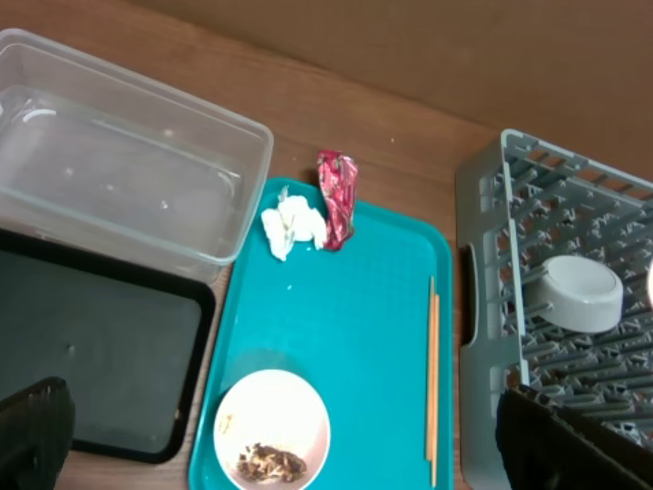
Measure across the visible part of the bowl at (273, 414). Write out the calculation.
Real size ≈ 12.2 cm
Edges: (214, 429), (330, 429)
Size in pixels = 330 − 214 = 116 px
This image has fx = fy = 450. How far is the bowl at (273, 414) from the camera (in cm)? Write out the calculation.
Distance = focal length × real size / size in pixels = 450 × 12.2 / 116 = 47.3 cm
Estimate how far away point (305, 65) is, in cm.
72.9
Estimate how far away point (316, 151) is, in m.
0.664
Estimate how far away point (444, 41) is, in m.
0.665
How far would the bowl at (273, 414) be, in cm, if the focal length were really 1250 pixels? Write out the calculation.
Distance = focal length × real size / size in pixels = 1250 × 12.2 / 116 = 131.5 cm
